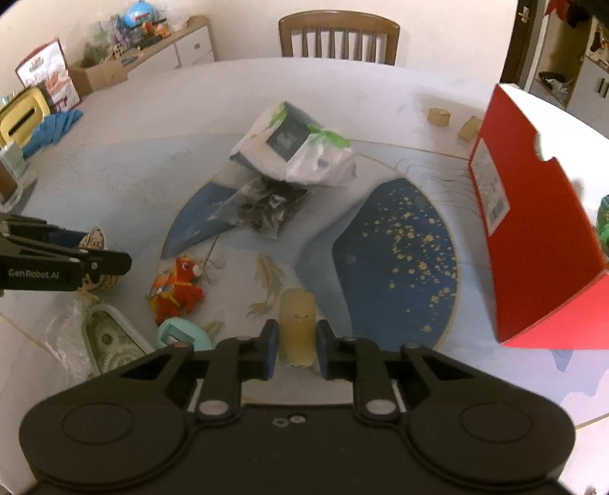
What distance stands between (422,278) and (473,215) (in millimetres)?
97

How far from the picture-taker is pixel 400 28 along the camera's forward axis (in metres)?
0.720

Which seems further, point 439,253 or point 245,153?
point 245,153

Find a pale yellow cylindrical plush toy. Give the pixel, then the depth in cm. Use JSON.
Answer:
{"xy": [296, 323], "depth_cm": 13.7}

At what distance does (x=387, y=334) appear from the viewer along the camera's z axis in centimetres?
17.9

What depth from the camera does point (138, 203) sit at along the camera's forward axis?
262 millimetres

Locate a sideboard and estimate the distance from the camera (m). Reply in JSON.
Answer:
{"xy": [152, 50], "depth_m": 0.632}

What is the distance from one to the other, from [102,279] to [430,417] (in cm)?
22.2

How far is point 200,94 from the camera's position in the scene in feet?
1.300

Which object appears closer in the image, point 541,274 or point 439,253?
point 541,274

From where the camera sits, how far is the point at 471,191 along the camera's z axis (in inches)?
9.71

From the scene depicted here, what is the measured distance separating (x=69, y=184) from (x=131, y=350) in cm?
32.2

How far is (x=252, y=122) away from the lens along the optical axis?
1.065ft

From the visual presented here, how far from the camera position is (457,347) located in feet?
0.556

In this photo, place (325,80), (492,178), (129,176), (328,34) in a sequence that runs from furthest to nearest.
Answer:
(328,34), (325,80), (129,176), (492,178)

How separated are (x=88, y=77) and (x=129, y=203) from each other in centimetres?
67.0

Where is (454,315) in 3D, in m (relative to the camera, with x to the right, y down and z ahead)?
(0.112, 0.039, 0.182)

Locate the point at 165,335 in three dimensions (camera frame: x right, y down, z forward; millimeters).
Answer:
(-88, 49, 167)

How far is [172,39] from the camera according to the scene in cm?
69.1
